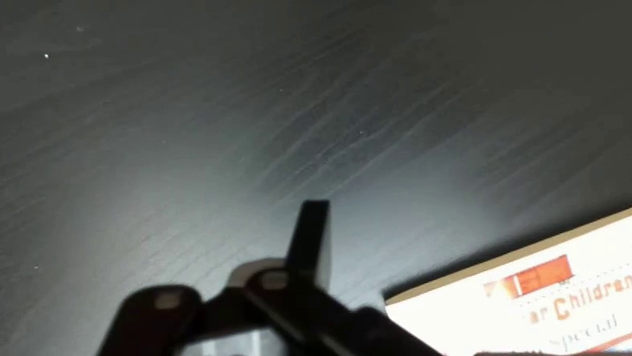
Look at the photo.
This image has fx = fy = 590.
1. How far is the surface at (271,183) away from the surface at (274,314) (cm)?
Roughly 16.9 cm.
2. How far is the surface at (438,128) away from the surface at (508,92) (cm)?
Roughly 3.8 cm.
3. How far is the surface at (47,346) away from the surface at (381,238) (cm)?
Roughly 15.9 cm.
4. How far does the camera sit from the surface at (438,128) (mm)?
Roughly 272 mm.
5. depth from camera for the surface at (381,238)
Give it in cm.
Roughly 27.9 cm.
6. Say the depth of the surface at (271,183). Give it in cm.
Roughly 27.4 cm.
